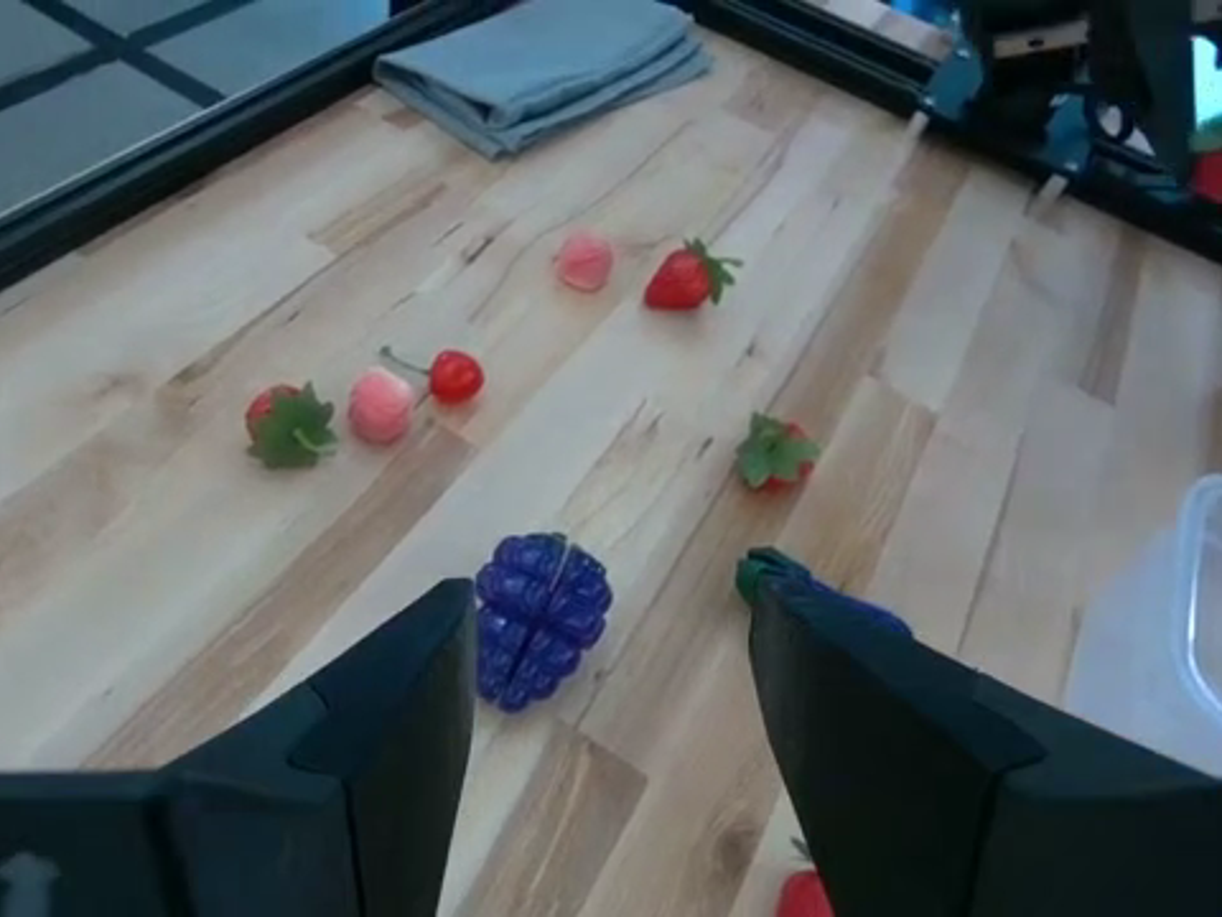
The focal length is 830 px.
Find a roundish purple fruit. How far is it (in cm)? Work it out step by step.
Location: (543, 615)
Endpoints: (542, 533), (546, 696)
Span in pixels = sqrt((546 - 542)^2 + (696 - 533)^2) = 163 px
Physical span ≈ 5.7 cm
Depth = focal length * physical span / span in pixels = 830 * 5.7 / 163 = 29.0 cm
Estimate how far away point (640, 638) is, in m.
0.331
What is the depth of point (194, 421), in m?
0.356
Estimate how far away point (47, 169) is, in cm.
166.9
